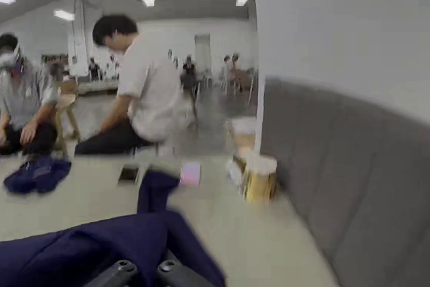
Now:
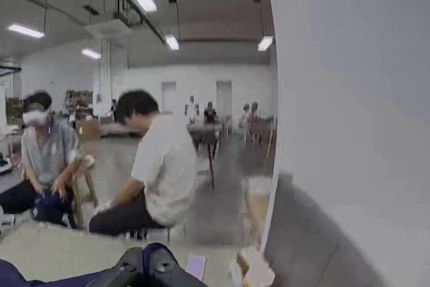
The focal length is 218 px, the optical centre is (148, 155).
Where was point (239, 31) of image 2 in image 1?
out of view
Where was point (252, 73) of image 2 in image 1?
[231, 27]
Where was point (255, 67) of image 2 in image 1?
[233, 20]
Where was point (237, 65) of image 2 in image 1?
[215, 19]
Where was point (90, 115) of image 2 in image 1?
[67, 75]
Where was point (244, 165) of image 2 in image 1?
[227, 110]
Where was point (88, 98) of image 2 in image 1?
[64, 60]
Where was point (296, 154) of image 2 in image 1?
[280, 61]
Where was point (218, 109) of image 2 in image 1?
[197, 62]
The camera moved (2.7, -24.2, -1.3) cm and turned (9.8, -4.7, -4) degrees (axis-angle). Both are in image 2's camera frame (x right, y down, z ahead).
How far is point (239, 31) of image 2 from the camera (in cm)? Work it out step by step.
In image 1: out of view, so can't triangulate
Depth ≈ 756.0 cm
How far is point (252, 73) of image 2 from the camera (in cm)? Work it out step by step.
In image 1: (231, 27)
Lens distortion: too large to triangulate
Depth ≈ 752.3 cm
